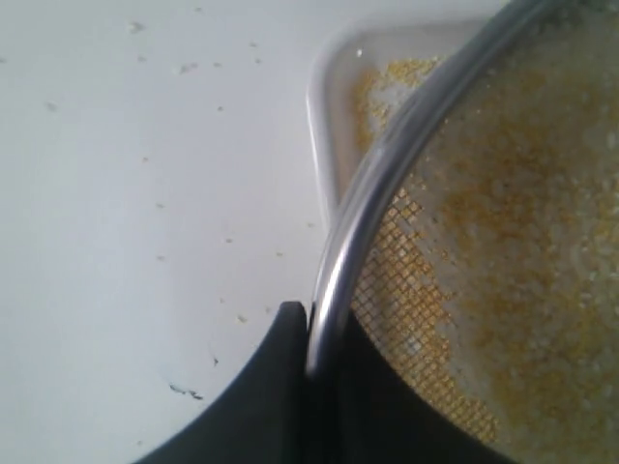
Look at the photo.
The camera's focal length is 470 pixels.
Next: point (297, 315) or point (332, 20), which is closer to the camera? Point (297, 315).
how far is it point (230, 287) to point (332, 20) About 0.112 metres.
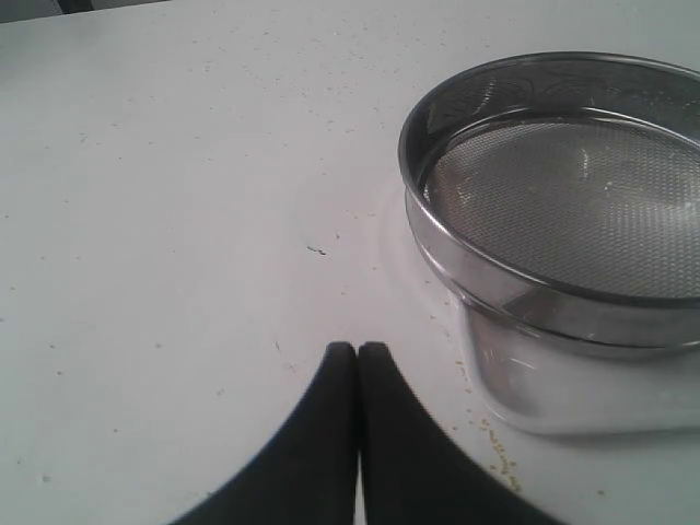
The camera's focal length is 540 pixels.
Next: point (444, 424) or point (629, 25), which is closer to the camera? Point (444, 424).
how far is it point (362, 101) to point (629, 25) About 0.259 metres.
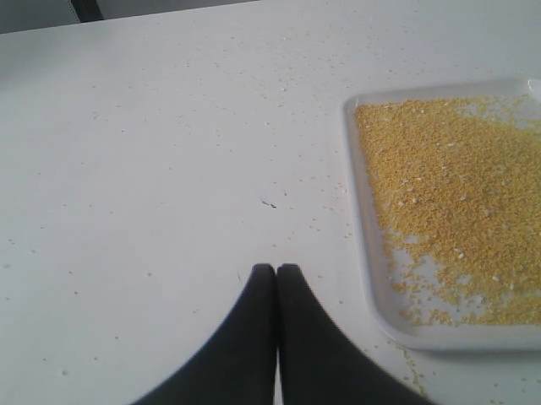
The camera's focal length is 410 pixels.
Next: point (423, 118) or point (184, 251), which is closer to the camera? Point (184, 251).
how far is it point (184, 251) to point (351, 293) About 0.124 metres.
